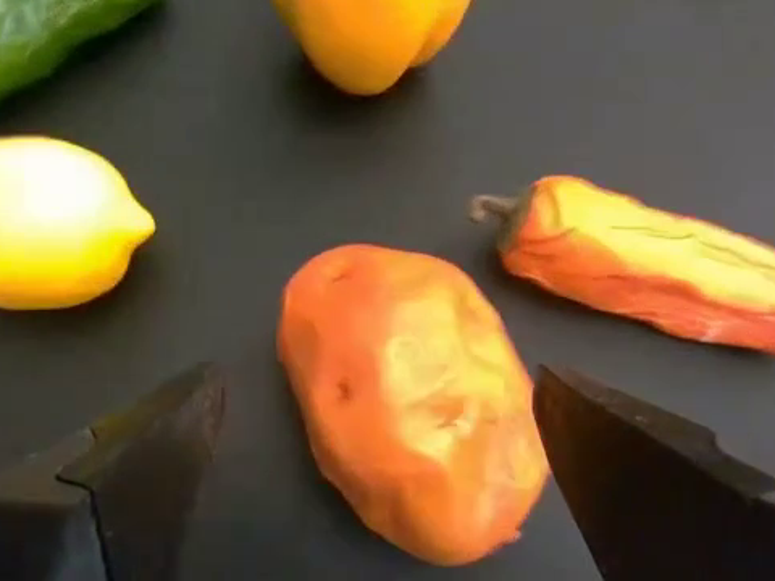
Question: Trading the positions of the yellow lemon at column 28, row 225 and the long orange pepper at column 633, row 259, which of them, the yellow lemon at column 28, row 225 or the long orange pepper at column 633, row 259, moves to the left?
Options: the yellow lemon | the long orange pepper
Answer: the long orange pepper

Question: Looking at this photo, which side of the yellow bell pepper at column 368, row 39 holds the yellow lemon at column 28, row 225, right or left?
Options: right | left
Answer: left

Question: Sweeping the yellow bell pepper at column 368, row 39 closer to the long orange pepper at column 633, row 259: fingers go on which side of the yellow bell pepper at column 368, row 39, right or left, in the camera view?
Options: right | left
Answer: left

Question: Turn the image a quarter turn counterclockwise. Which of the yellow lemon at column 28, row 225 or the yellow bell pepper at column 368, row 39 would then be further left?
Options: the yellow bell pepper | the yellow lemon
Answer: the yellow bell pepper

